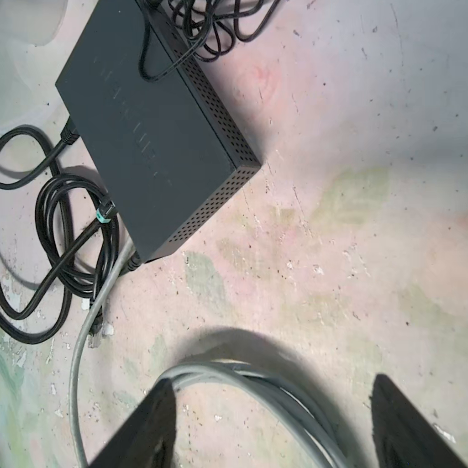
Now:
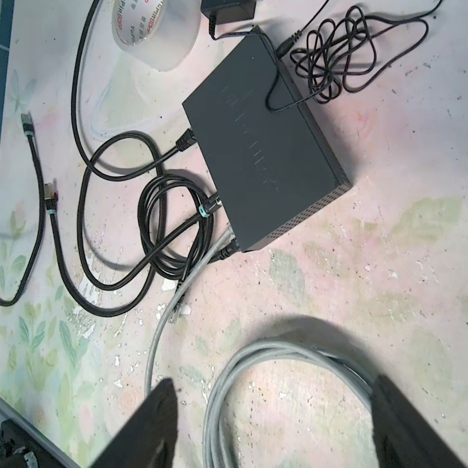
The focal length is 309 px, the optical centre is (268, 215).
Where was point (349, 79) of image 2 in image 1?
[242, 23]
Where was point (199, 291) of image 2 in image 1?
[119, 307]
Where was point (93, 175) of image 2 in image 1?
out of view
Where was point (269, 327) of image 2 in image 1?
[194, 342]
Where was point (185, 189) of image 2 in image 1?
[84, 190]
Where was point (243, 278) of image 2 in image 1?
[160, 289]
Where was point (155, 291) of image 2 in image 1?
[76, 310]
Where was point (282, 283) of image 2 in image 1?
[201, 291]
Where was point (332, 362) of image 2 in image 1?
[264, 383]
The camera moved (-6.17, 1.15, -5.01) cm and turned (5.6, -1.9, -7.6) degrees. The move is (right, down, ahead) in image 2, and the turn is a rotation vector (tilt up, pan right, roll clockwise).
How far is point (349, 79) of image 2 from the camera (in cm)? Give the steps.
In image 1: (242, 23)
Lens distortion: small, but non-square pixels can throw off triangulation
Depth by eye ≈ 25.2 cm
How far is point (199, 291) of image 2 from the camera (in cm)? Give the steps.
In image 1: (119, 307)
Lens distortion: small, but non-square pixels can throw off triangulation
Depth by eye ≈ 31.8 cm
